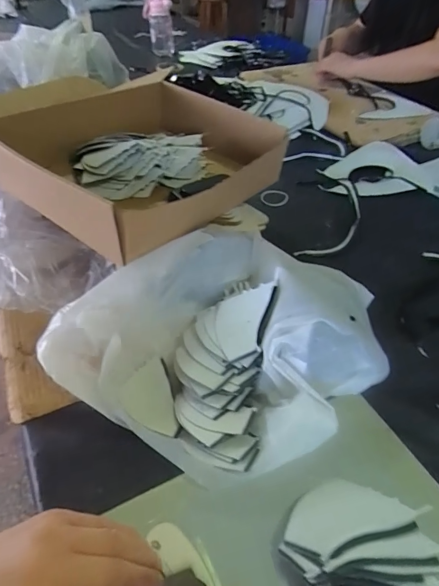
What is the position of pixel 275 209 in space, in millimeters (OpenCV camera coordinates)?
(103, -153, 677)

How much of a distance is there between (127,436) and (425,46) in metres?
1.143

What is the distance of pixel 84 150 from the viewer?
53.5cm

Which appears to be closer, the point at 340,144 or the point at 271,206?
the point at 271,206

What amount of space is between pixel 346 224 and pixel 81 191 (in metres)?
0.438

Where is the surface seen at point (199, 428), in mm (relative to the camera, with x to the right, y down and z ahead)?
(-18, 124, 338)

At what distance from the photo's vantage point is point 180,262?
427 mm

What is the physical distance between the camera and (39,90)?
30.22 inches

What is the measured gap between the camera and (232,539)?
288mm

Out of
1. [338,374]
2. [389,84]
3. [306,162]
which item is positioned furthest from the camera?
[389,84]

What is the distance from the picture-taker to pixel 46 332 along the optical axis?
0.383 metres

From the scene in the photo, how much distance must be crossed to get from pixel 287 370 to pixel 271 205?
1.311 feet

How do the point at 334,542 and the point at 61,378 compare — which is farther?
the point at 61,378

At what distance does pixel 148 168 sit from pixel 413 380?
42.8 centimetres

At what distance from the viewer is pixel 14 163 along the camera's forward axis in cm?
42.3

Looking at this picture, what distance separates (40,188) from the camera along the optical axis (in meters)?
0.417

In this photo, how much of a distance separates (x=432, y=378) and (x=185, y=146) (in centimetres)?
45.6

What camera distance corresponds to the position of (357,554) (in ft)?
0.835

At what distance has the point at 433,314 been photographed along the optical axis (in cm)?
49.0

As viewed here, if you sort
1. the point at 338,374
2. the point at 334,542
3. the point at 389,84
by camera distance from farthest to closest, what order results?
the point at 389,84
the point at 338,374
the point at 334,542

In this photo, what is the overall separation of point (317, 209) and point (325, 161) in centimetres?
18.9

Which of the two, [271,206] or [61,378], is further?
[271,206]

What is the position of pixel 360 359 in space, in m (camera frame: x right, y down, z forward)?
(0.131, 0.062, 0.342)
